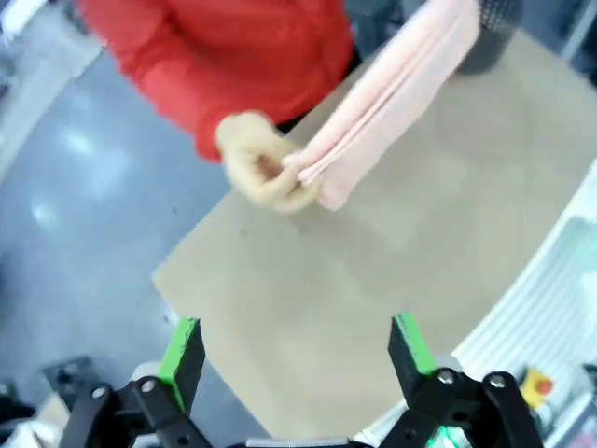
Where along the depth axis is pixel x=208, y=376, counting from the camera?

Its depth is about 64.8 in.

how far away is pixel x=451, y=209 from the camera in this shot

Pixel x=451, y=209 sits about 25.9 in away.

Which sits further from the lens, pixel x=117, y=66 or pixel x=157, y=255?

The farther one is pixel x=117, y=66.

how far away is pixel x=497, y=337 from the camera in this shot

Roughly 27.8 in from the viewpoint.

